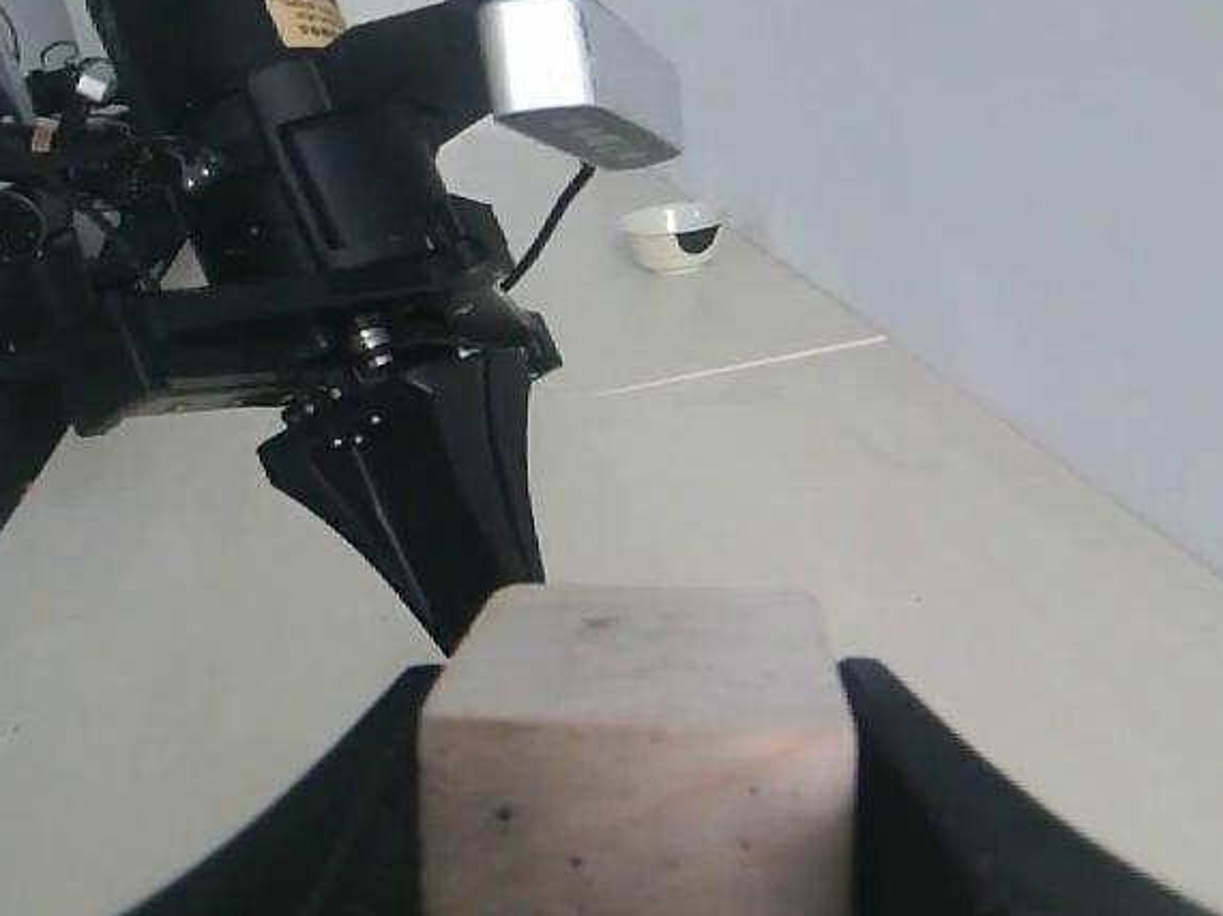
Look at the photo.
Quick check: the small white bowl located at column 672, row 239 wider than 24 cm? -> No
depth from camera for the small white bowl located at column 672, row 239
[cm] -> 112.4 cm
